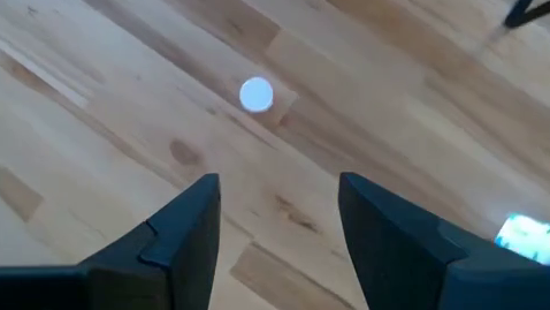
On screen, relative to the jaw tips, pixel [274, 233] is lower.
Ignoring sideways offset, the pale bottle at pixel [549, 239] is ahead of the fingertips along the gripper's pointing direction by 137 millimeters.
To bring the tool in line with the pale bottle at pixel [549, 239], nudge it right.
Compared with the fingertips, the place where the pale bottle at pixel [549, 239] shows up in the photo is lower.
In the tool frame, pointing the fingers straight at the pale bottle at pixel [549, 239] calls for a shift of 217 millimeters to the right and 124 millimeters down.
